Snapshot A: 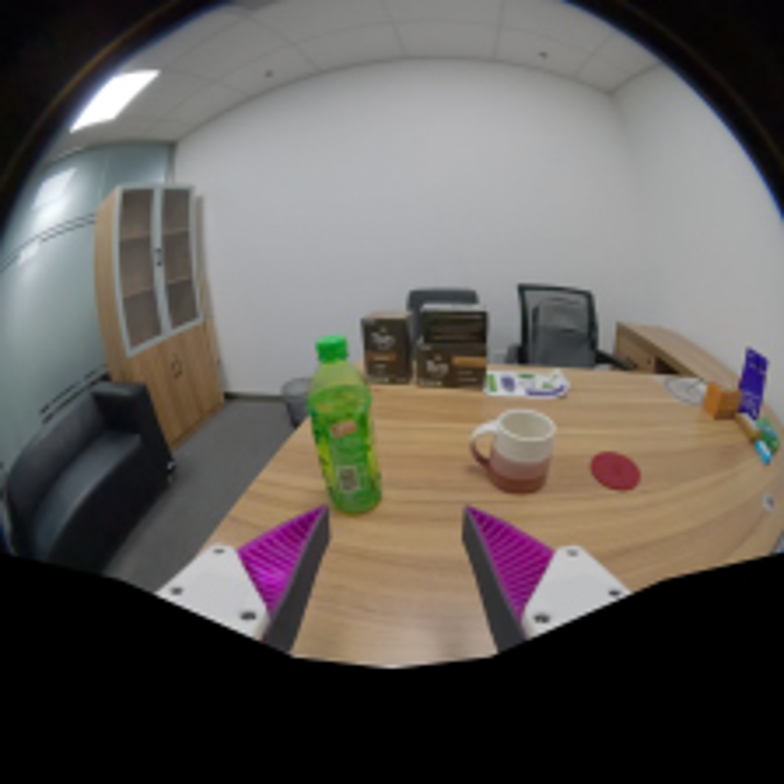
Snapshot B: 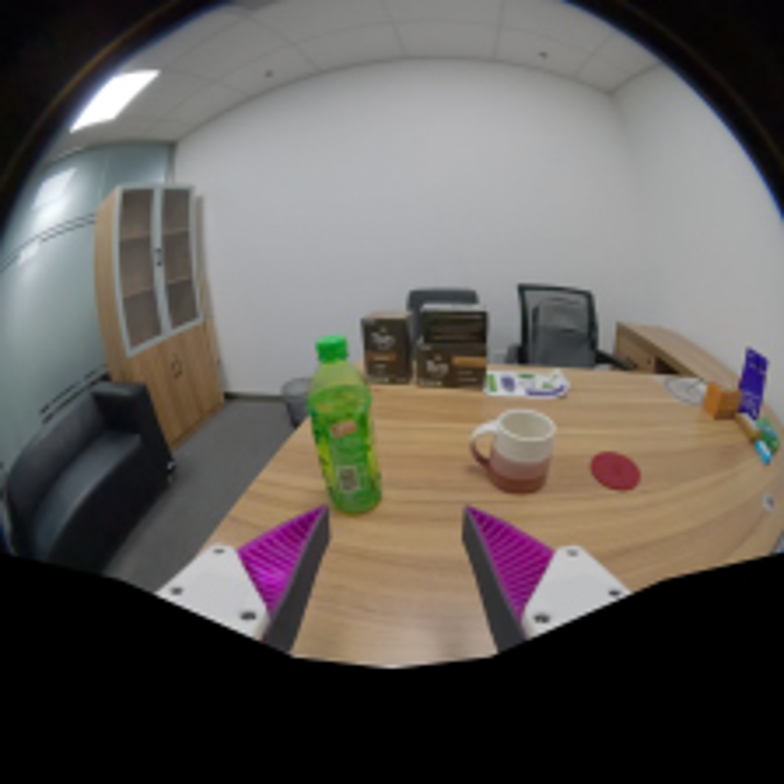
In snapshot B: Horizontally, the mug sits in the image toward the right.
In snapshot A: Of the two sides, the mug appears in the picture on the right.
